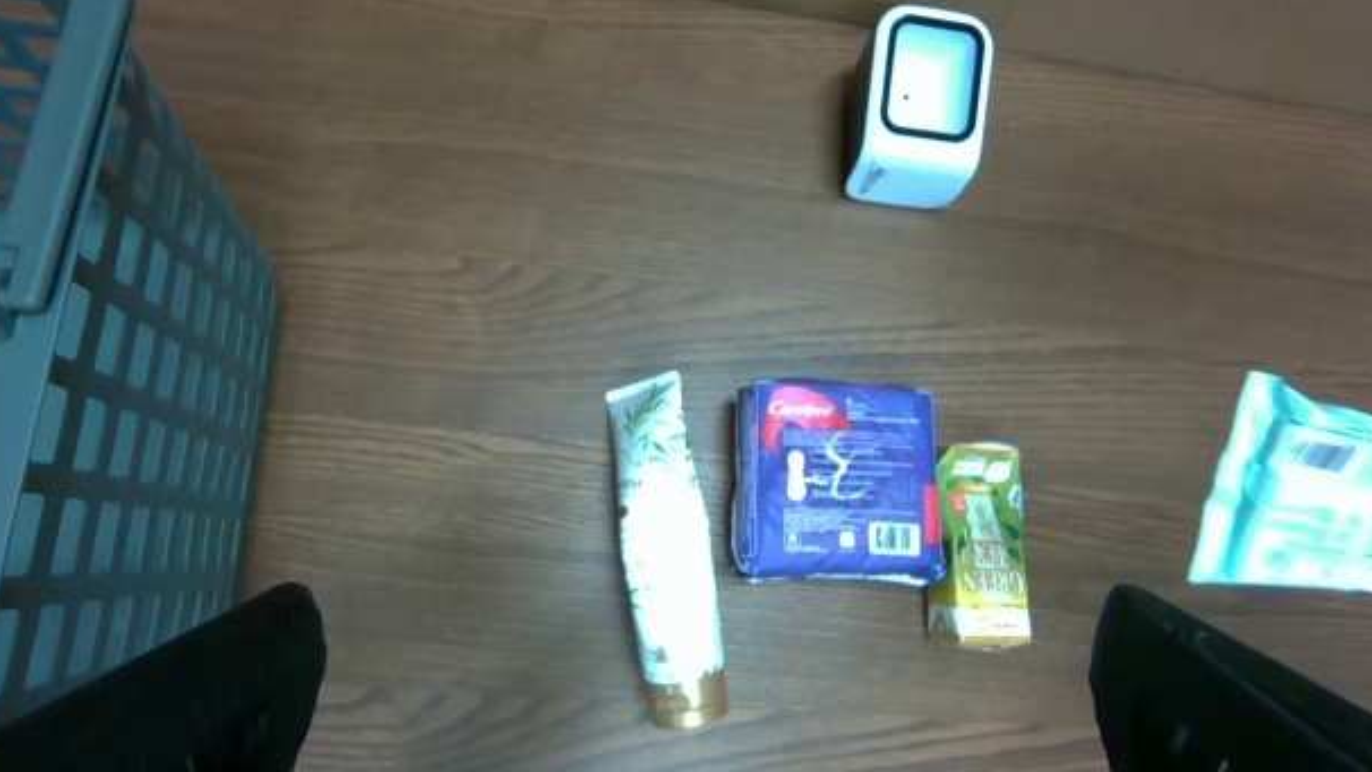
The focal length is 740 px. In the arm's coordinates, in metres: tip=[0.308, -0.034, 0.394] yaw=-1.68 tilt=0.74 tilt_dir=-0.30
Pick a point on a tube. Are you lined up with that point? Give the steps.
Tube: pixel (659, 499)
Going straight down, the gripper lands at: (589, 579)
Gap right in the image ~ 0.039 m
Gap up in the image ~ 0.049 m
Image right, in the arm's axes = (cos(yaw), sin(yaw)) = (cos(-1.68), sin(-1.68)) = (-0.109, -0.994)
Image up, in the arm's axes = (-sin(yaw), cos(yaw)) = (0.994, -0.109)
Move = gap right * image right + gap up * image up = 0.039 * (-0.109, -0.994) + 0.049 * (0.994, -0.109) = (0.044, -0.044) m
Goal = tip + move = (0.308, -0.034) + (0.044, -0.044) = (0.352, -0.078) m
Length of the move = sqrt(0.044**2 + (-0.044)**2) = 0.062 m
Lined up (within 0.02 m)? 0.062 >= 0.02, so no
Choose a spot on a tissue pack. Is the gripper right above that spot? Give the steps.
Tissue pack: pixel (836, 496)
Going straight down, the gripper lands at: (589, 579)
Gap right in the image ~ 0.148 m
Gap up in the image ~ 0.051 m
Image right, in the arm's axes = (cos(yaw), sin(yaw)) = (cos(-1.68), sin(-1.68)) = (-0.109, -0.994)
Image up, in the arm's axes = (-sin(yaw), cos(yaw)) = (0.994, -0.109)
Move = gap right * image right + gap up * image up = 0.148 * (-0.109, -0.994) + 0.051 * (0.994, -0.109) = (0.035, -0.153) m
Goal = tip + move = (0.308, -0.034) + (0.035, -0.153) = (0.343, -0.187) m
Length of the move = sqrt(0.035**2 + (-0.153)**2) = 0.157 m
Lined up (within 0.02 m)? 0.157 >= 0.02, so no
